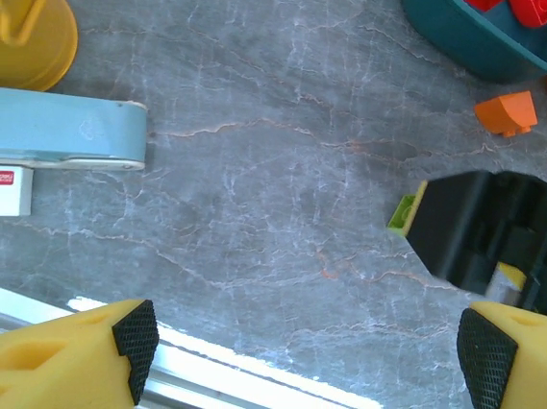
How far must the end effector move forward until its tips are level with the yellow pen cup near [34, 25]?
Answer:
13.3 centimetres
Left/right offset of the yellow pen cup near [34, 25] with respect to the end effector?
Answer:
13.9 centimetres to the left
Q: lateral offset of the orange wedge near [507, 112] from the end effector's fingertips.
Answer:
16.0 centimetres to the right
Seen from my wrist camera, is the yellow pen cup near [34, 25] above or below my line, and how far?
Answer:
6.0 centimetres up
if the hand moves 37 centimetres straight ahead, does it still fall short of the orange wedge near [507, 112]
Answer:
no
